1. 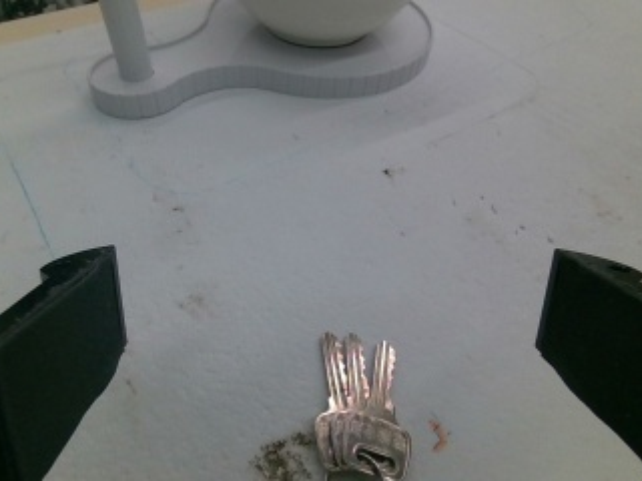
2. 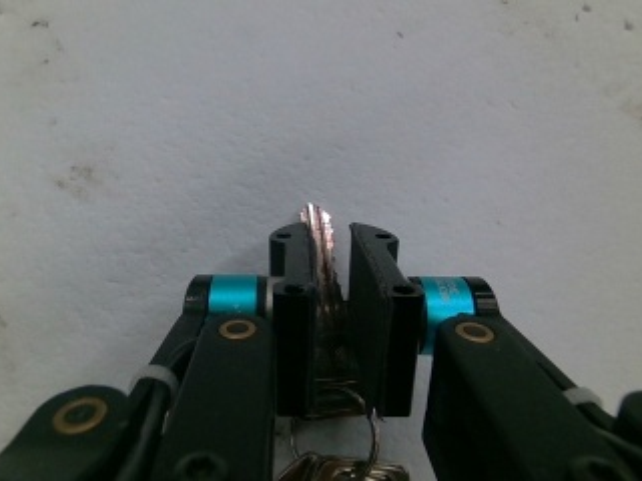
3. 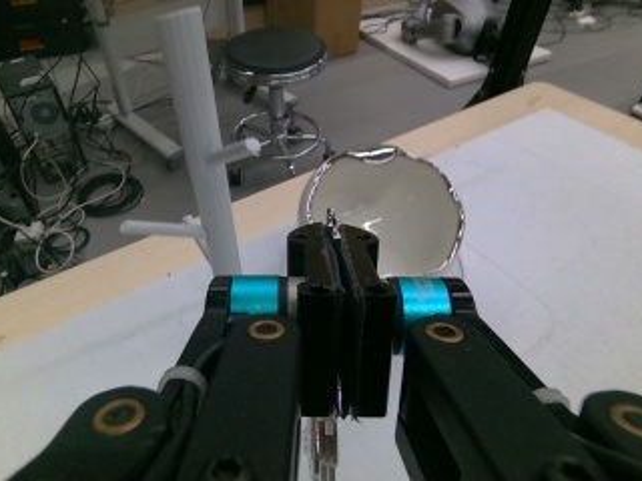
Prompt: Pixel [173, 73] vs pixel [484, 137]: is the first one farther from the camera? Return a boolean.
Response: False

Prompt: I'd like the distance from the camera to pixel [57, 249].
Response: 126.9 cm

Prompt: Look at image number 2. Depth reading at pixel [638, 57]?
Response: 14.5 cm

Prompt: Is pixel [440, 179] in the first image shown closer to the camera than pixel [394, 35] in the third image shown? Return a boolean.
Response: True

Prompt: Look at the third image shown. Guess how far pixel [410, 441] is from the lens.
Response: 7.6 cm

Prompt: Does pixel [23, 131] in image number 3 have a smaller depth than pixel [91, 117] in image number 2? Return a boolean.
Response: False

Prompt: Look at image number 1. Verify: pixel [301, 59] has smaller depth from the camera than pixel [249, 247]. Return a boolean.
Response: False

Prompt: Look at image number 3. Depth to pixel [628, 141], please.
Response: 64.0 cm

